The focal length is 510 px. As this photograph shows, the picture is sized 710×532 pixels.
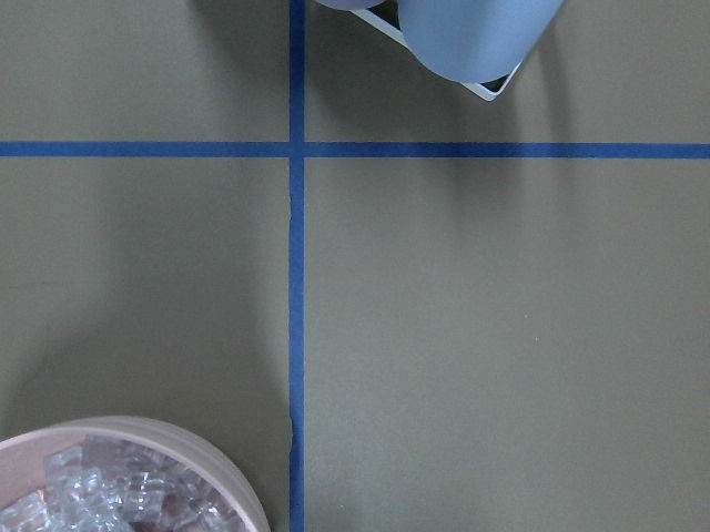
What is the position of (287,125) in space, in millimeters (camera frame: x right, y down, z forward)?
(-45, -92, 340)

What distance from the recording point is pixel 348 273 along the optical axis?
0.346 metres

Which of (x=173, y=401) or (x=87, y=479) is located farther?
(x=173, y=401)

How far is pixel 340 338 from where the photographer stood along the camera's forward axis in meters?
0.349

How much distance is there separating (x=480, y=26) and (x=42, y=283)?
1.032 ft

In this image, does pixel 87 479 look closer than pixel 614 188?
Yes

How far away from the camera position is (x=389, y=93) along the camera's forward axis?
1.113ft

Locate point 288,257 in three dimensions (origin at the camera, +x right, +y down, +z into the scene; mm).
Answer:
(-45, -4, 345)

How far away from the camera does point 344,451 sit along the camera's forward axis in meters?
0.353

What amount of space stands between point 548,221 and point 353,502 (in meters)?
0.235

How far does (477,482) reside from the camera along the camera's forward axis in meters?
0.355

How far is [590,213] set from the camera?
0.345 metres

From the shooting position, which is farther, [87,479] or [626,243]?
[626,243]

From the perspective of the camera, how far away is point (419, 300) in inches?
13.68

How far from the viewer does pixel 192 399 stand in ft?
1.148

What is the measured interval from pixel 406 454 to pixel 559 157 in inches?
8.93

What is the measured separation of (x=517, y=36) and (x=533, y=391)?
0.230 m

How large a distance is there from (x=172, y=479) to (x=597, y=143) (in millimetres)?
350

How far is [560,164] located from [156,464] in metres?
0.325

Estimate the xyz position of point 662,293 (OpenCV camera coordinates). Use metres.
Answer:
(0.208, 0.020, 0.348)

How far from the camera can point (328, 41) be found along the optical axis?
0.337 m
